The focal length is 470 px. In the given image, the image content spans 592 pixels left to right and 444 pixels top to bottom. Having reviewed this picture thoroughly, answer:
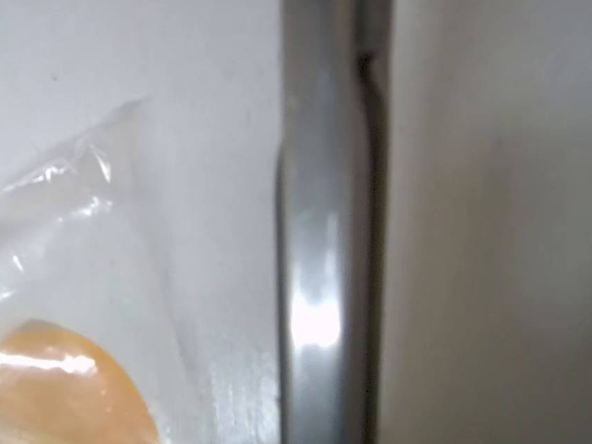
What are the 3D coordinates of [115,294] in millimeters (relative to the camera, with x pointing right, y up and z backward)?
(-39, -15, -96)

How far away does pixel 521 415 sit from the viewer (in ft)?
0.234

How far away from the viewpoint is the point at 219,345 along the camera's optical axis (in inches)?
3.48

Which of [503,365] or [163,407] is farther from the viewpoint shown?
[163,407]

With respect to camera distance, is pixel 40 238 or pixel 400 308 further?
pixel 40 238

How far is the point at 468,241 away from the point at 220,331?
44 millimetres

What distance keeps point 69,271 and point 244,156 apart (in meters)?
0.050

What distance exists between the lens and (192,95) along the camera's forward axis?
85 mm

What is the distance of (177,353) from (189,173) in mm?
34

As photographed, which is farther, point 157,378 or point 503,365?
point 157,378

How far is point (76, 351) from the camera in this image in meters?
0.100

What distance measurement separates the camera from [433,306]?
0.075 m

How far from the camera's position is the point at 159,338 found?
0.305 ft

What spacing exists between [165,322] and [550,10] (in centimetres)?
7.4

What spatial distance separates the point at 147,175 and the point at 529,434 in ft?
0.241

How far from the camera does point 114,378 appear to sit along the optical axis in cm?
9.8

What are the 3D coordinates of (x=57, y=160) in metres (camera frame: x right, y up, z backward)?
(-0.053, 0.013, -0.098)

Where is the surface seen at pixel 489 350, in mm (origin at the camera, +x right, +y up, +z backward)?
(26, -17, -72)

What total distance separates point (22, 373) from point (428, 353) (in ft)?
0.310

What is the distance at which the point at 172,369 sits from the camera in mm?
92

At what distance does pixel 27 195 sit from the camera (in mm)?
101
